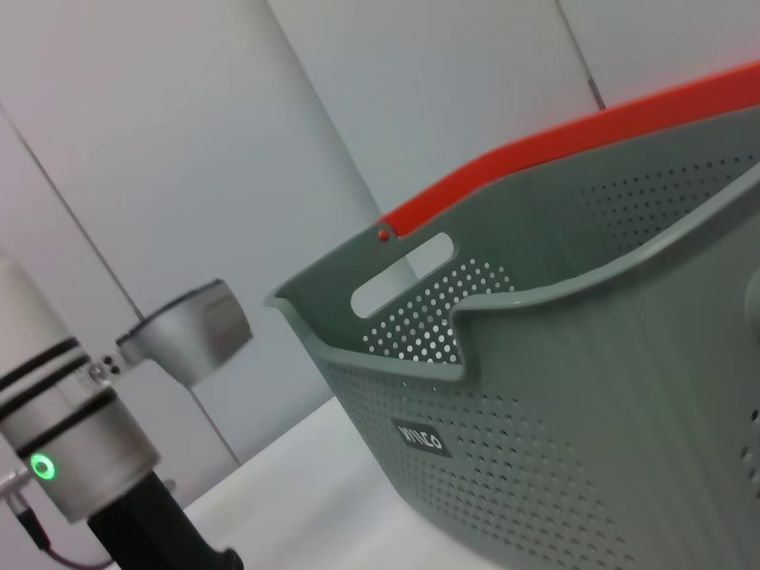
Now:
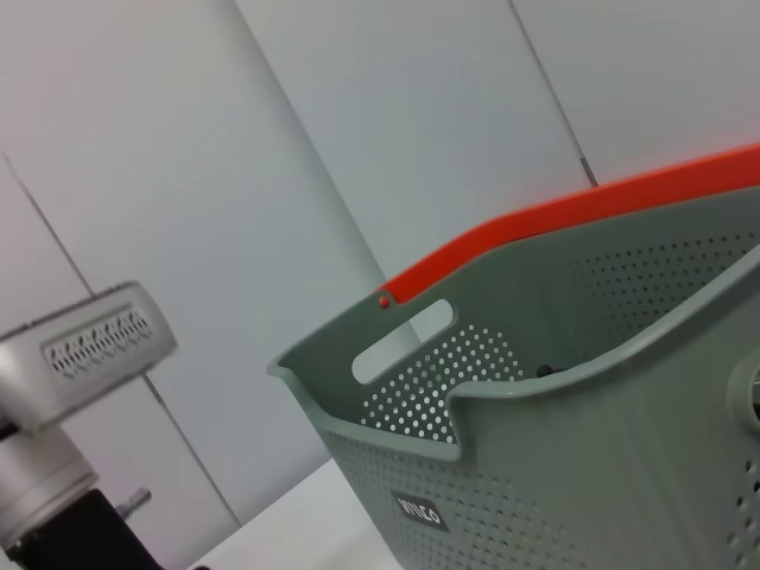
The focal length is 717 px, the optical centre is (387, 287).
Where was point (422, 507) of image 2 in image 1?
[423, 434]
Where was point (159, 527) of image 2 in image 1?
[159, 466]
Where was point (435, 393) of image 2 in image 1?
[435, 328]
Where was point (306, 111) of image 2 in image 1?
[300, 40]
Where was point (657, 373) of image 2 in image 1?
[673, 279]
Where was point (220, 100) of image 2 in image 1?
[210, 29]
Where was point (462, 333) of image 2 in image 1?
[463, 267]
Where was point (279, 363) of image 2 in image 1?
[277, 295]
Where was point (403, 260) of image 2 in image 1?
[401, 197]
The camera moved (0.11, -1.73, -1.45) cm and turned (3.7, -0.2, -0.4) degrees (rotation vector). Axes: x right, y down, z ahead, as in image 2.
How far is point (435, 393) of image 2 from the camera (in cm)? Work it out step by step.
Same point in image 1: (435, 328)
Lens distortion: small
Corrected for the turn = (435, 328) rotated by (-3.7, 0.2, 0.4) degrees = (437, 375)
Parallax in y = 375 - 393 = -18 px
Pixels from centre = 375 - 287 = 88 px
Depth = (focal length * move down - pixels from centre * move ahead) / parallax = (717 * (-1.73) - 88 * (-1.45)) / (-18) = (-1240.41 - (-127.6)) / (-18) = -1112.81 / (-18) = 61.8 cm
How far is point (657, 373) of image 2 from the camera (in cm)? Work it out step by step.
Same point in image 1: (673, 279)
Lens distortion: small
Corrected for the turn = (673, 279) rotated by (-3.7, 0.2, 0.4) degrees = (676, 327)
Parallax in y = 327 - 373 = -46 px
Pixels from centre = 327 - 287 = 40 px
Depth = (focal length * move down - pixels from centre * move ahead) / parallax = (717 * (-1.73) - 40 * (-1.45)) / (-46) = (-1240.41 - (-58)) / (-46) = -1182.41 / (-46) = 25.7 cm
